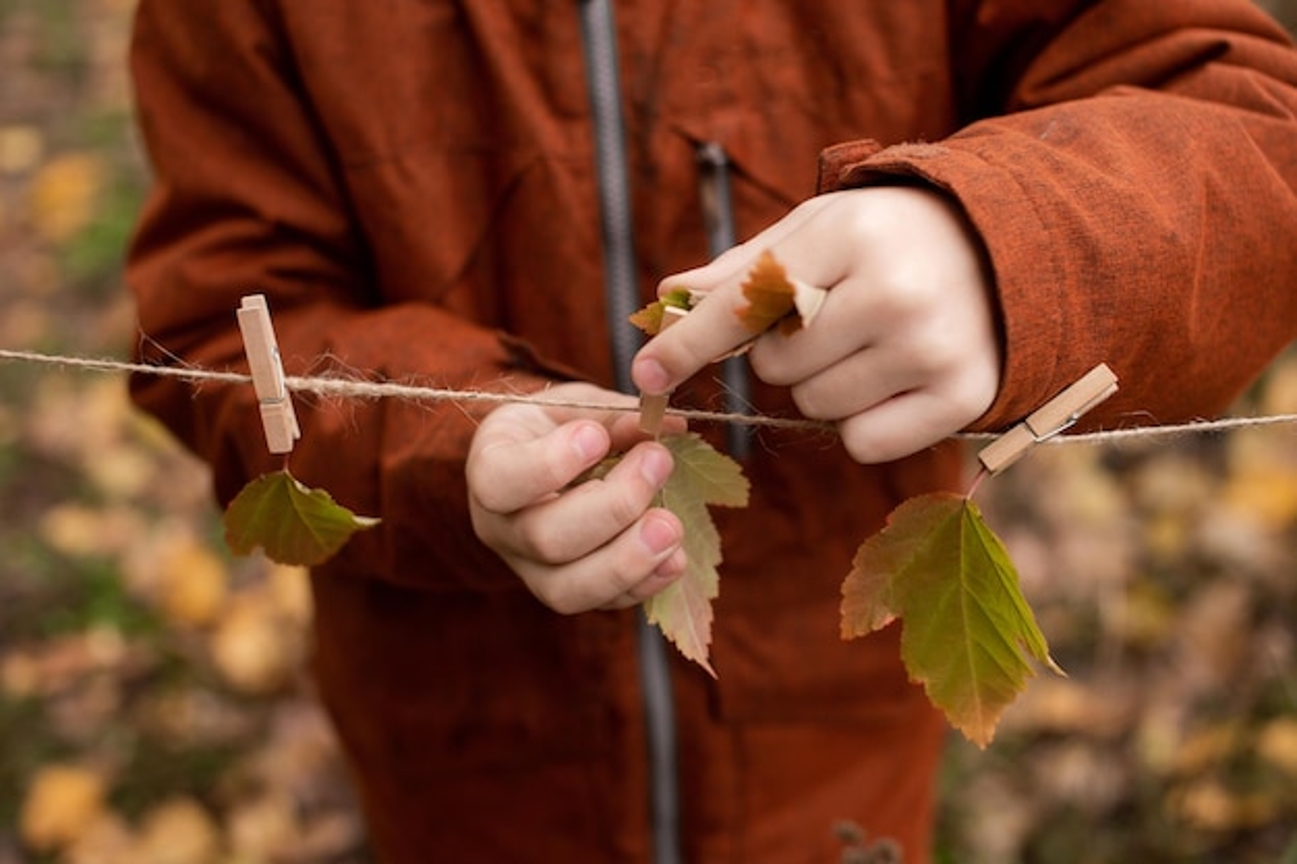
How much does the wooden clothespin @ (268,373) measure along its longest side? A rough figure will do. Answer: around 5 centimetres
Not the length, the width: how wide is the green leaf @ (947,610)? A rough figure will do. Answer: around 5 centimetres
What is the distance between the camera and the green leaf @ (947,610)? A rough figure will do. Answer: around 57 centimetres
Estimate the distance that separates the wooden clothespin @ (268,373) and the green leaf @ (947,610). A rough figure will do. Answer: around 21 centimetres
